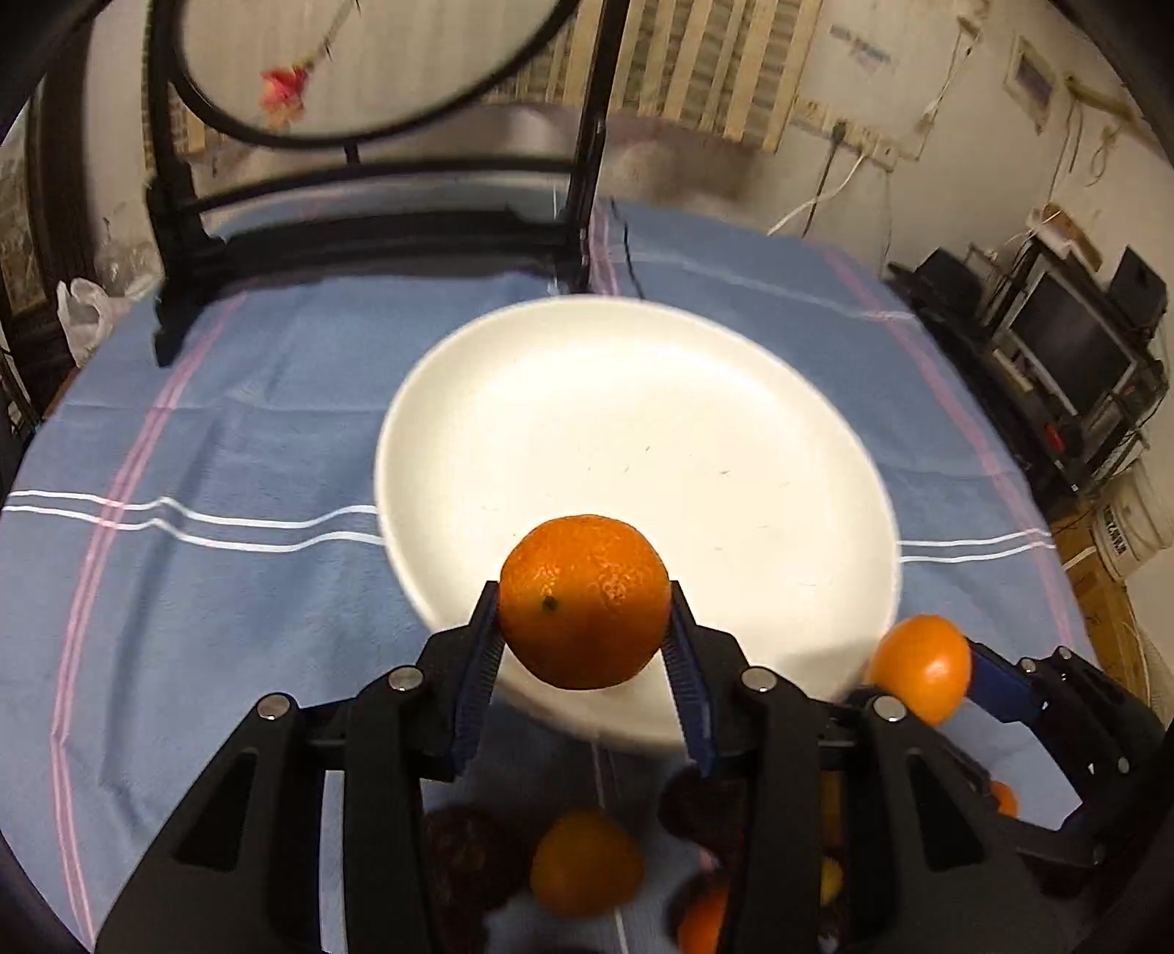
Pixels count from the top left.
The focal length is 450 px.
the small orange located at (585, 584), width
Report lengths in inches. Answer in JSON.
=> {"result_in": 1.6}
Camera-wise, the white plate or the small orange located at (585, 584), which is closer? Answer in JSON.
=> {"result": "small orange"}
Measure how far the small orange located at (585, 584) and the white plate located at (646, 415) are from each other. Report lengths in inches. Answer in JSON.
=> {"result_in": 6.6}
